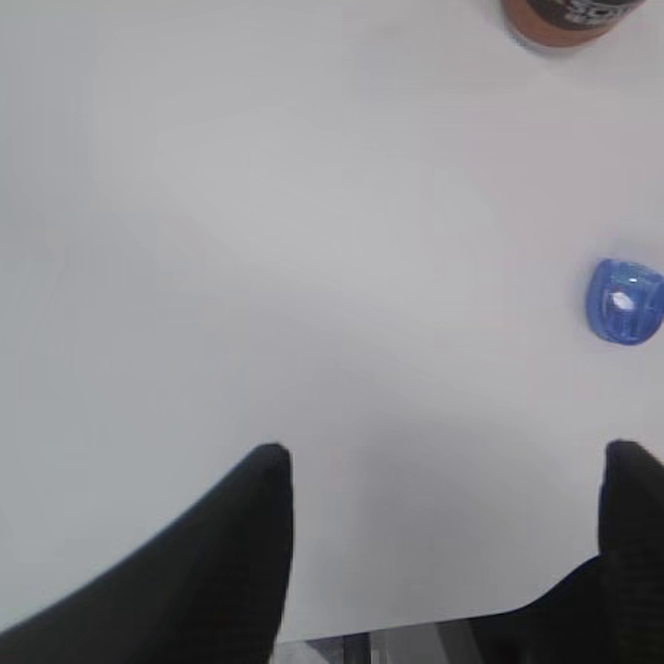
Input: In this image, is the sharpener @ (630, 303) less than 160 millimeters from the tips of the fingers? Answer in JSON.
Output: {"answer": false}
